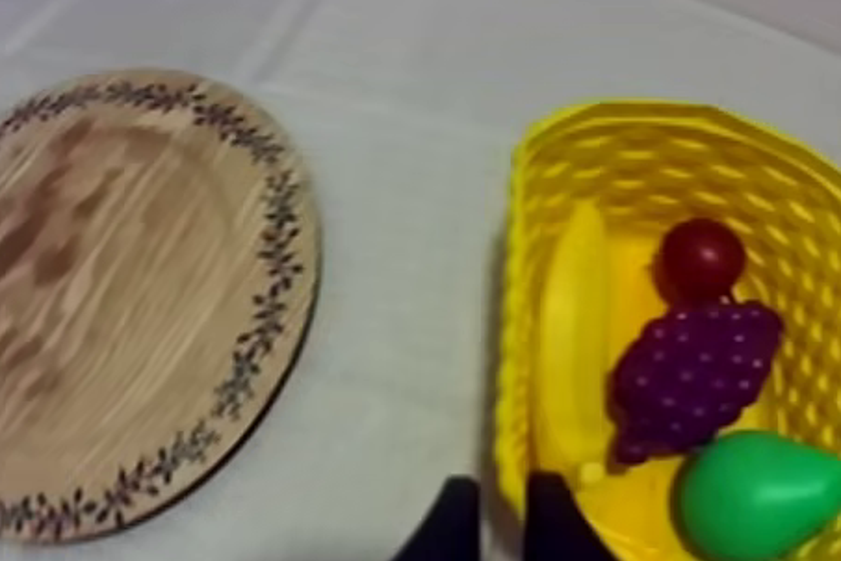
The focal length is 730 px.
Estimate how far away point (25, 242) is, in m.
0.353
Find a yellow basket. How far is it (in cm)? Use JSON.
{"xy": [706, 123], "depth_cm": 33.2}
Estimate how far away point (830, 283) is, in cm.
35.1
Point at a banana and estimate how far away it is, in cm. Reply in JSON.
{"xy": [574, 339], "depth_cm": 32.6}
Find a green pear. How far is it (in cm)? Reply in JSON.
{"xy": [754, 498], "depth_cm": 28.6}
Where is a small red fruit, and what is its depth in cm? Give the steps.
Position in the image: (702, 257)
Endpoints: (655, 275), (743, 246)
Span in the image = √((743 - 655)² + (275 - 246)²) = 93 px
Physical span ≈ 5.0 cm
Depth = focal length · physical span / span in the image = 730 · 5.0 / 93 = 39.2 cm
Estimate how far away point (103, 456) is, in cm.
30.8
